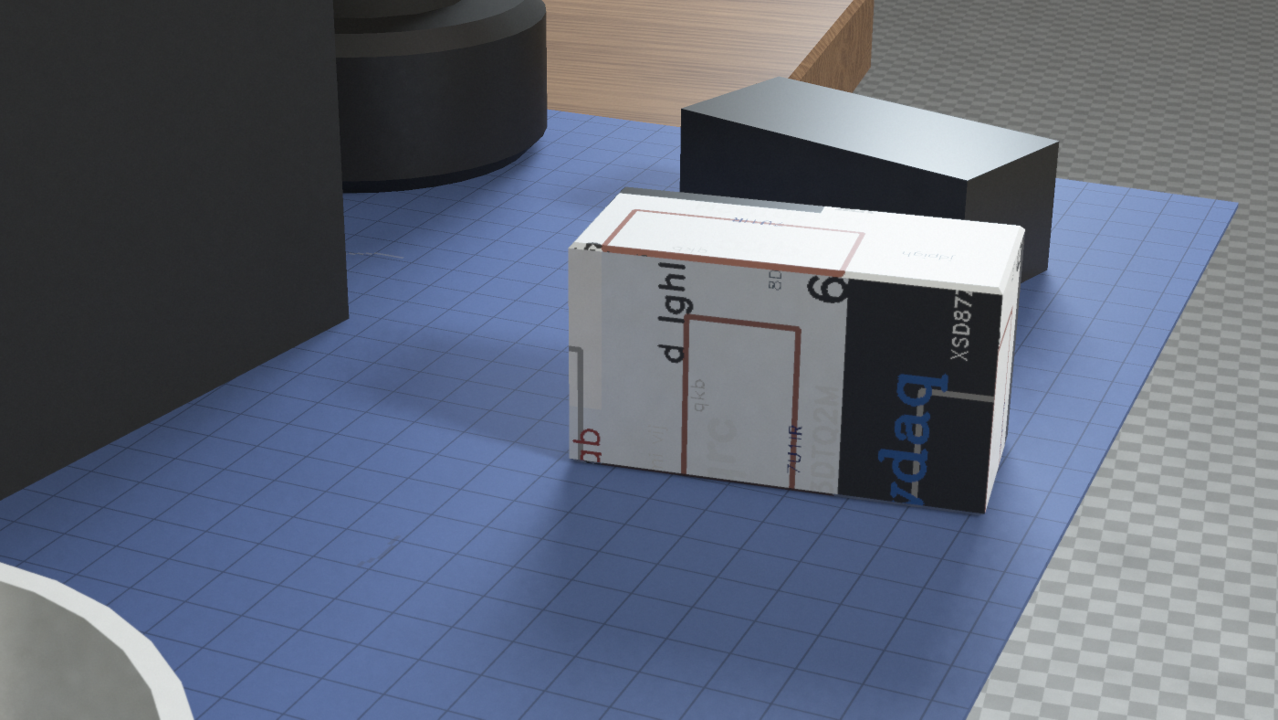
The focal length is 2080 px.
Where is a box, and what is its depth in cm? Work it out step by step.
Location: (794, 346)
Opposite edges: (773, 487), (801, 203)
Size in the image = √((801 - 773)² + (487 - 203)²) = 285 px
Real size ≈ 4.5 cm
Depth = focal length × real size / size in the image = 2080 × 4.5 / 285 = 32.8 cm
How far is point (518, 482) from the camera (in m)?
0.322
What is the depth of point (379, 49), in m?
0.434
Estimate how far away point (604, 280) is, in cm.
31.5
